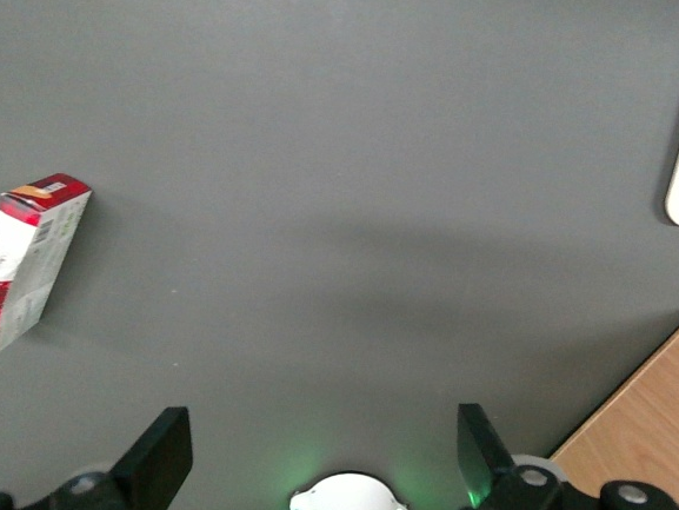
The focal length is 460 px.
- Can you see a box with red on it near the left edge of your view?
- Yes, there is.
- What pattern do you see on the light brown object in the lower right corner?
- Wood grain
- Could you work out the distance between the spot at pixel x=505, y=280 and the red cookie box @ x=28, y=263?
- 0.563 m
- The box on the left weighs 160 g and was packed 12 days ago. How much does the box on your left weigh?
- The box on the left weighs 160 g.
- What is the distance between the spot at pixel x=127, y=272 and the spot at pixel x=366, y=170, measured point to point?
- 0.335 m
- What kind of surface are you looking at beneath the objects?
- It is a plain, smooth grey surface.
